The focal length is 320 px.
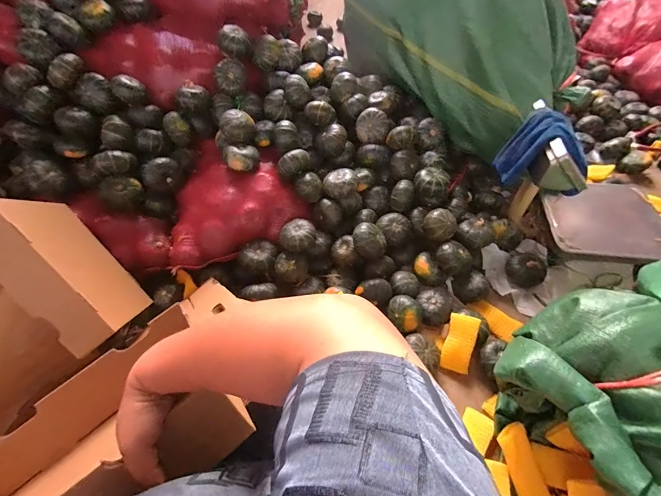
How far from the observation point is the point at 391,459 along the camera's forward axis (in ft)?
0.44

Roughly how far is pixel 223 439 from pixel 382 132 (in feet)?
3.07

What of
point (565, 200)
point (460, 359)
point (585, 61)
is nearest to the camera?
point (460, 359)

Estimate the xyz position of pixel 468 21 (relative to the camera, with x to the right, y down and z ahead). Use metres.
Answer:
(0.402, -0.658, 0.932)

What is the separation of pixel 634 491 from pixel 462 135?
3.004 feet

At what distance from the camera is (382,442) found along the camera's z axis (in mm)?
140

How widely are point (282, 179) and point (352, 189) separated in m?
0.21

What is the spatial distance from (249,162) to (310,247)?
303 millimetres

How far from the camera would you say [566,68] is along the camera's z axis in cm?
104.1

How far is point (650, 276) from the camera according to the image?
26.43 inches

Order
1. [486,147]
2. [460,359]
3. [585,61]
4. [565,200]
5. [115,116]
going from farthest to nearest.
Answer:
[585,61] > [565,200] > [486,147] > [115,116] > [460,359]

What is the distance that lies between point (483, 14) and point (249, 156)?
794mm

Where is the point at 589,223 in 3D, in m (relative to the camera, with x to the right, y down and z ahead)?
(0.941, -0.090, 1.166)

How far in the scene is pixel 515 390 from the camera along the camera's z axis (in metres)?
0.66

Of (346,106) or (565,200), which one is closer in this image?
(346,106)

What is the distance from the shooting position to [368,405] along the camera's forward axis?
0.16m

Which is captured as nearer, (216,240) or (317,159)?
(216,240)

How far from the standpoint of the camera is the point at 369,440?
142 mm

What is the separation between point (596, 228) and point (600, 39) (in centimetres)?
127.0

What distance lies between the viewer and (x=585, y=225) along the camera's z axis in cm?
117.3

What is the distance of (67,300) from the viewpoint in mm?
990

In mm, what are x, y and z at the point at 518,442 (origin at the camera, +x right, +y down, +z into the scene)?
(364, 375, 620)

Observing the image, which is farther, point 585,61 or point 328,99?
point 585,61
